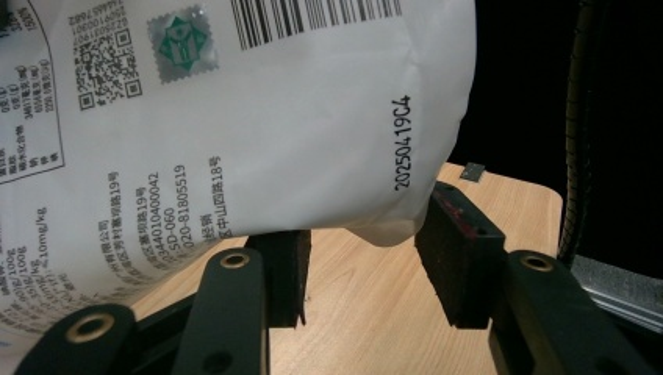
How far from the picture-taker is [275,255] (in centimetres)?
7.2

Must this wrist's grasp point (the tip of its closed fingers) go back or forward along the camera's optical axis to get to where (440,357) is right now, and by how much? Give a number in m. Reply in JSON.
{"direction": "forward", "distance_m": 0.088}

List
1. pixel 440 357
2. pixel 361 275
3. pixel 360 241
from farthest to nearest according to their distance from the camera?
1. pixel 360 241
2. pixel 361 275
3. pixel 440 357

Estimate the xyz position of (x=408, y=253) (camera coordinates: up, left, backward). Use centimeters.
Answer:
(-5.5, -6.4, -28.1)

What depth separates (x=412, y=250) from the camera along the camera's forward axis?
28.5 cm

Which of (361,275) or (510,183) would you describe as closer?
(361,275)

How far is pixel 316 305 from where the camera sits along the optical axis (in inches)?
9.22

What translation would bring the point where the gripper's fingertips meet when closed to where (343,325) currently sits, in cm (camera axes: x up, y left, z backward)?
(-8.2, 0.2, -10.7)

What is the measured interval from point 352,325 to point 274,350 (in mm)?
52

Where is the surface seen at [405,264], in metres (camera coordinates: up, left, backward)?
(-0.061, -0.059, -0.270)

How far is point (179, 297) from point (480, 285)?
0.740 feet

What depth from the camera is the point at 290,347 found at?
0.207m

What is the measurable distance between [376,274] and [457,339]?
0.072 meters

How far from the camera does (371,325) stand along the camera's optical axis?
0.723 ft

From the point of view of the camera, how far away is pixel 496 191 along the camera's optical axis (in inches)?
14.52

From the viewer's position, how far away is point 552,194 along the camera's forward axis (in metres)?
0.362

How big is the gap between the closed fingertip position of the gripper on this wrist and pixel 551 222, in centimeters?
28.7

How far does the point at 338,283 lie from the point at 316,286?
0.054ft

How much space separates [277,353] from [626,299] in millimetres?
1048

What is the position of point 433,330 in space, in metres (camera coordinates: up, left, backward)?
(-0.092, -0.066, -0.218)

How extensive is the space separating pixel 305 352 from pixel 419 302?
0.087 metres

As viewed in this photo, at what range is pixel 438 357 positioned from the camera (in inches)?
7.94

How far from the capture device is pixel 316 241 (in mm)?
295

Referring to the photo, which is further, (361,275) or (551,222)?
(551,222)

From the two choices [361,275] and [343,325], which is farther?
[361,275]

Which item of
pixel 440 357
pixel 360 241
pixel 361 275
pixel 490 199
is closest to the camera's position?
pixel 440 357
